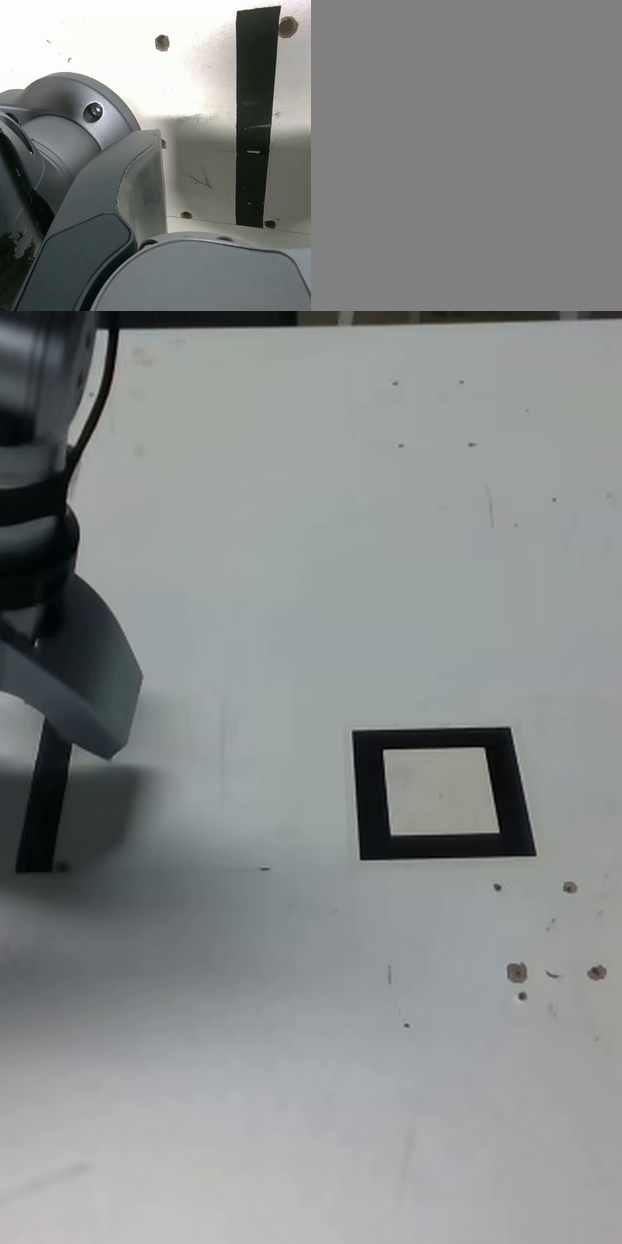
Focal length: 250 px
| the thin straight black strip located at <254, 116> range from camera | 14.9 cm |
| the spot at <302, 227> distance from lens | 18.1 cm |
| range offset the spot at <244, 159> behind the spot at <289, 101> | 2.8 cm |
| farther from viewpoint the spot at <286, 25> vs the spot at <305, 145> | the spot at <305, 145> |
